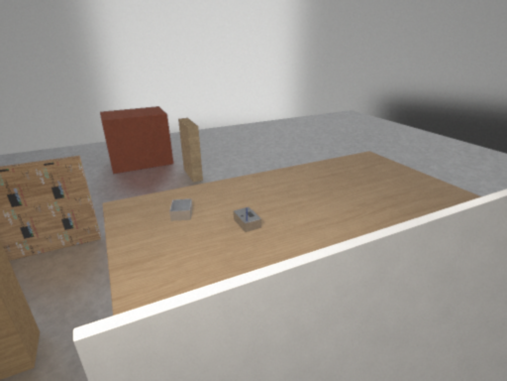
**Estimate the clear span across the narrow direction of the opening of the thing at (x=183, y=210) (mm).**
70

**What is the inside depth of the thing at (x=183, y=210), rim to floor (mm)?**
40

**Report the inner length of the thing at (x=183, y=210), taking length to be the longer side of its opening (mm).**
90

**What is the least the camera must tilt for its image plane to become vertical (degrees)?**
26

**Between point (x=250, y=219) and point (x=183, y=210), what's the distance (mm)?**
257

